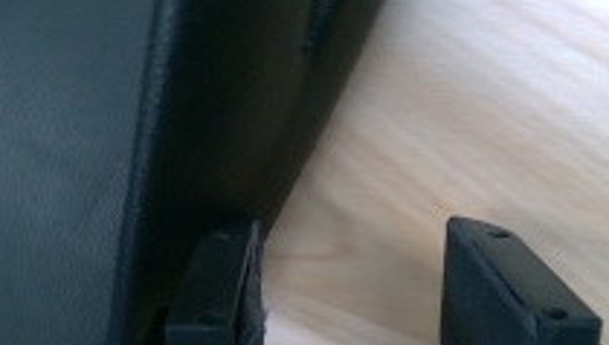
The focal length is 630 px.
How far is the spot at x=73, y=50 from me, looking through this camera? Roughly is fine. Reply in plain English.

The camera sees the spot at x=73, y=50 at a depth of 13 centimeters.

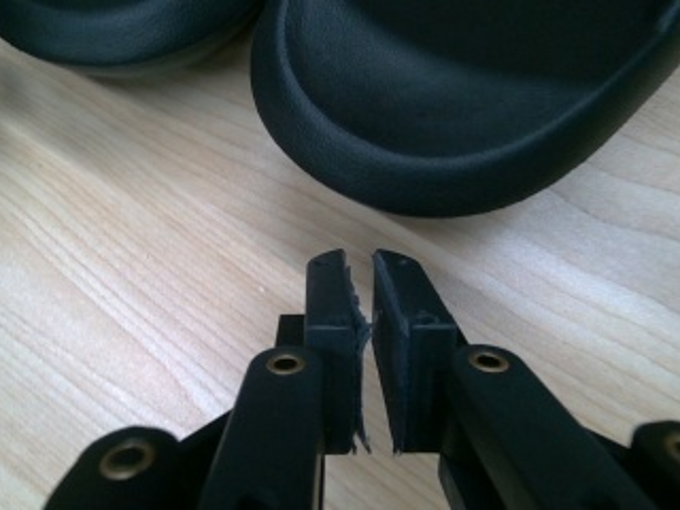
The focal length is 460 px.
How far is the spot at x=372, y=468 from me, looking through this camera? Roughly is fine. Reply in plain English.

The camera sees the spot at x=372, y=468 at a depth of 12 centimeters.

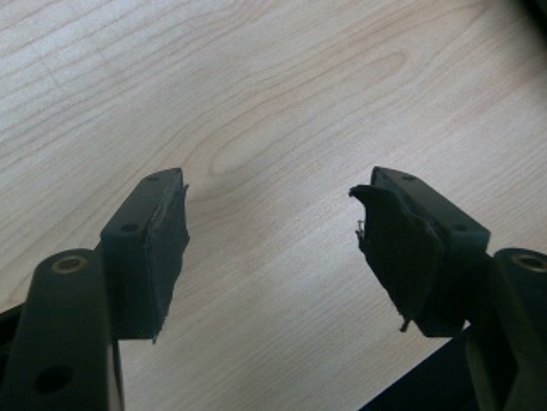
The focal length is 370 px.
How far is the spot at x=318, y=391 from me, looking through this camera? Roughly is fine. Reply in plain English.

The camera sees the spot at x=318, y=391 at a depth of 17 centimeters.

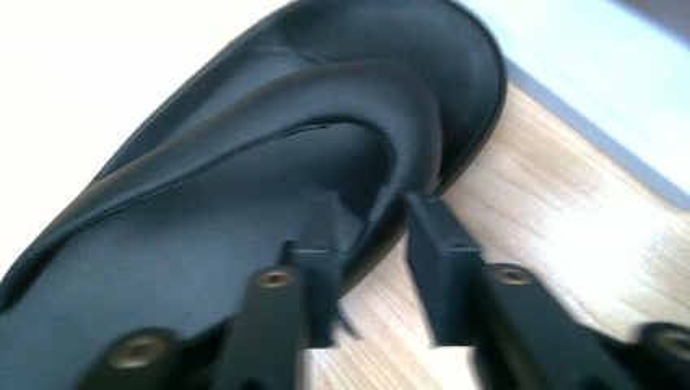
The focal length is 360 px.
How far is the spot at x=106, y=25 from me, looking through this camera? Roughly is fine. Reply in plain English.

The camera sees the spot at x=106, y=25 at a depth of 19 centimeters.

